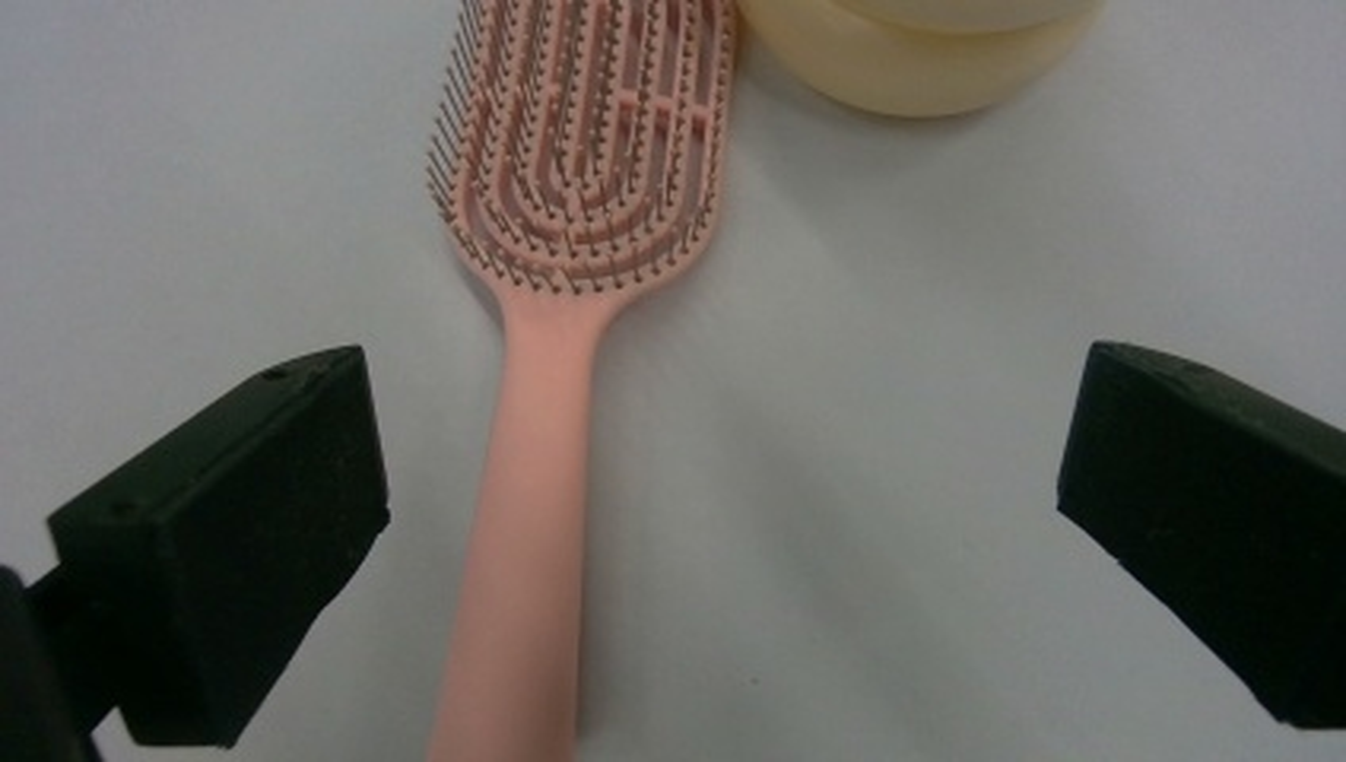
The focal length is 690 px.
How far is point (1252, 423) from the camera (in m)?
0.066
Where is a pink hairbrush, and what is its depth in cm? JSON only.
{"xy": [576, 150], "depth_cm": 17.6}
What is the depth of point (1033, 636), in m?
0.166
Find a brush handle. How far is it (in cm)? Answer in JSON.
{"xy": [512, 674], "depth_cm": 14.1}
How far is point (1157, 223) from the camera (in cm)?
18.9
